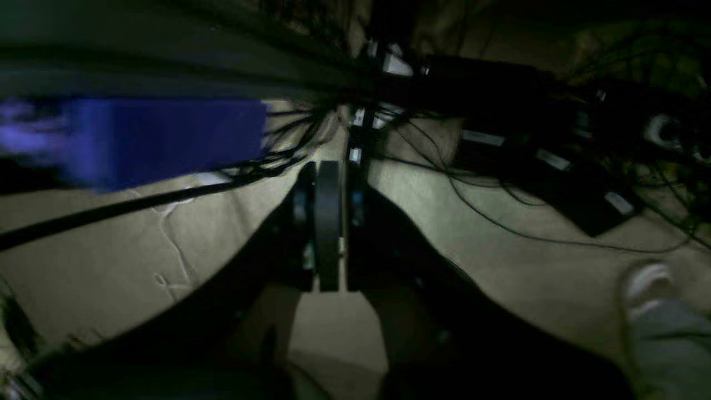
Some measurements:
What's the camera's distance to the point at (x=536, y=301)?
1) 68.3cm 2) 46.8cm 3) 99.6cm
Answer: 2
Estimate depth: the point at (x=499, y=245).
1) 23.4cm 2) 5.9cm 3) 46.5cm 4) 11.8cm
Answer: 3
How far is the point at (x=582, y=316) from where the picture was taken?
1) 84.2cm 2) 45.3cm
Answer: 2
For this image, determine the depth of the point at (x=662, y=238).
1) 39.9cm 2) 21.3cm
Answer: 1
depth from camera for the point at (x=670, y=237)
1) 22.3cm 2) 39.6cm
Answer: 2
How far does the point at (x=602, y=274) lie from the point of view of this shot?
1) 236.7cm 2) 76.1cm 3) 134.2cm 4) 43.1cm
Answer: 4
